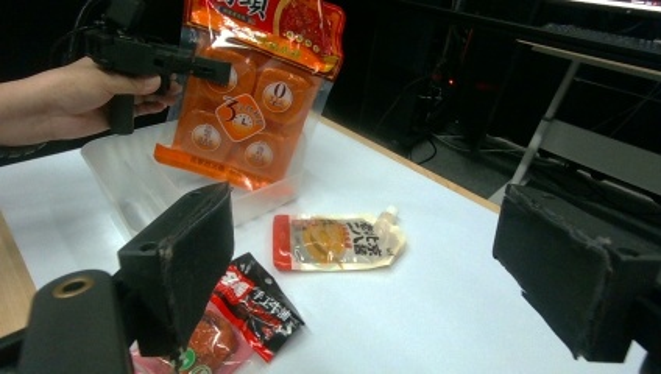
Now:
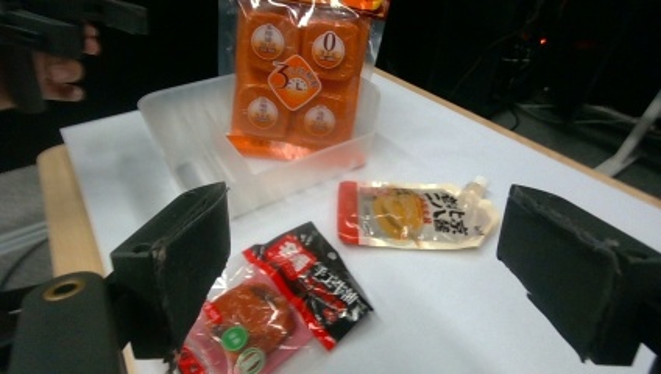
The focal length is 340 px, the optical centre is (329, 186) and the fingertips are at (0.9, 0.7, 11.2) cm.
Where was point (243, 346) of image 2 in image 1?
[192, 365]
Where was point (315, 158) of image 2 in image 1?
[253, 195]
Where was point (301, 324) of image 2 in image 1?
[243, 342]
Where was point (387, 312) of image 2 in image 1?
[316, 324]
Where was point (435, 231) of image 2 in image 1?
[355, 254]
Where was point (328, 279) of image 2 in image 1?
[265, 301]
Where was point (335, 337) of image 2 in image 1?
[273, 350]
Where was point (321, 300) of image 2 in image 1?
[260, 319]
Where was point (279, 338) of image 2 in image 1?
[224, 355]
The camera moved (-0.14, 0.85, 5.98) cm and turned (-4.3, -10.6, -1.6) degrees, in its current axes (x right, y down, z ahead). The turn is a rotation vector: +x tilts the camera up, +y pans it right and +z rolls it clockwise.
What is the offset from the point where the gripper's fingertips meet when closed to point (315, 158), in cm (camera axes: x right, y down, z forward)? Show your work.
Same point in image 1: (253, 195)
Lens distortion: small, but the shift is too small to rely on once the turn is undone
Depth ≈ 35.6 cm
Right of the camera = (x − centre x) × depth ÷ focal length = (315 − 329) × 35.6 ÷ 340 = -1.5 cm
Down from the camera = (y − centre y) × depth ÷ focal length = (158 − 186) × 35.6 ÷ 340 = -2.9 cm
Offset = (right, down, depth) − fingertips = (-1.5, -2.9, 35.6) − (0.9, 0.7, 11.2) = (-2.4, -3.6, 24.4) cm
Between the fingers? no
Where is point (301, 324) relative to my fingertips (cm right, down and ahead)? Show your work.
Same point in image 1: (243, 342)
Lens distortion: small
Without the rotation = (243, 342) rotated by (4.3, 10.6, 1.6) degrees = (306, 307)
Shift in y = 307 − 324 = -17 px
Pixels from centre = 307 − 186 = 121 px
Depth = (focal length × move down − pixels from centre × move ahead) ÷ shift = (340 × 0.85 − 121 × 5.98) ÷ (-17) = (289 − 723.58) ÷ (-17) = -434.58 ÷ (-17) = 25.6 cm
Right of the camera = (x − centre x) × depth ÷ focal length = (301 − 329) × 25.6 ÷ 340 = -2.1 cm
Down from the camera = (y − centre y) × depth ÷ focal length = (324 − 186) × 25.6 ÷ 340 = 10.4 cm
Offset = (right, down, depth) − fingertips = (-2.1, 10.4, 25.6) − (0.9, 0.7, 11.2) = (-3.0, 9.7, 14.4) cm
Between the fingers? no
